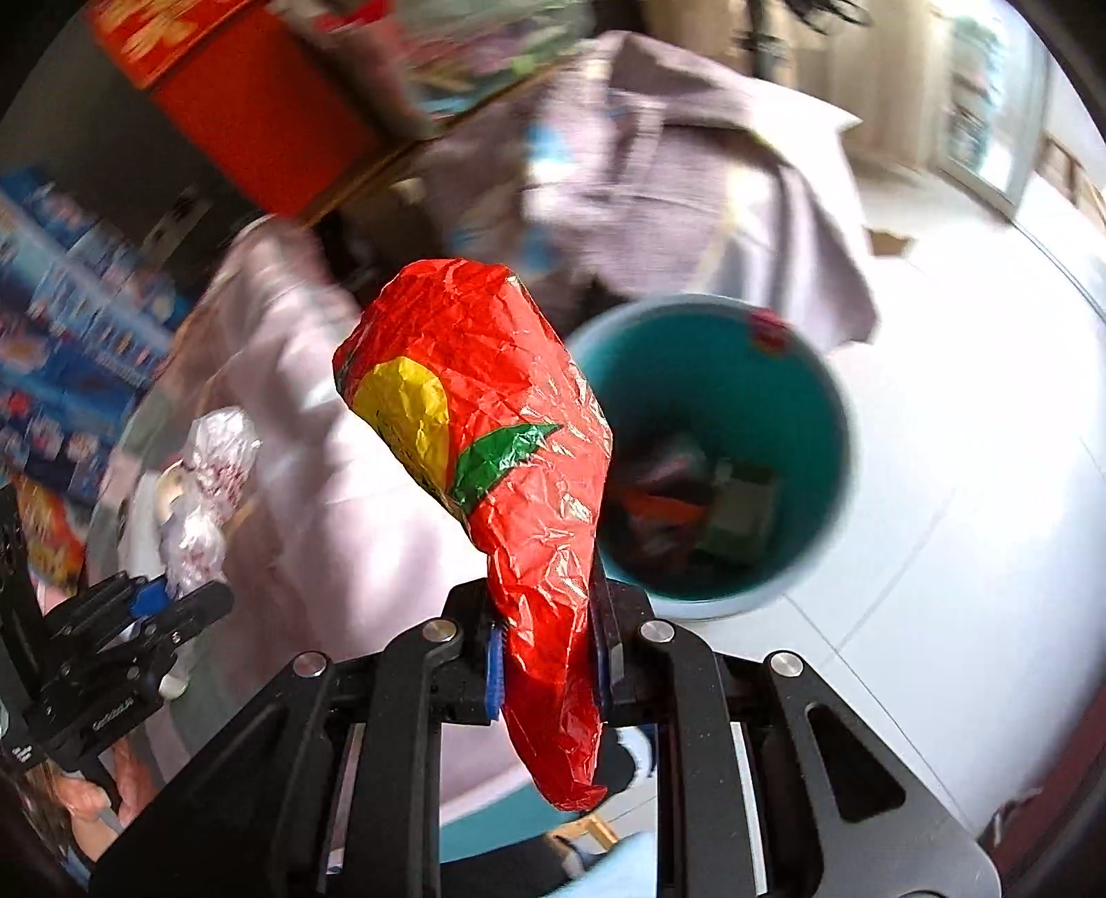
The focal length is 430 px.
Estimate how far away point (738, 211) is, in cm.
30.4
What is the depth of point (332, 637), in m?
0.21
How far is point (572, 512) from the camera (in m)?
0.09
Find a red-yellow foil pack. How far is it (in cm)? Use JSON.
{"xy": [455, 366], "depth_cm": 11.3}
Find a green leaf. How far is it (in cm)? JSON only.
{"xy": [501, 450], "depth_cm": 9.6}
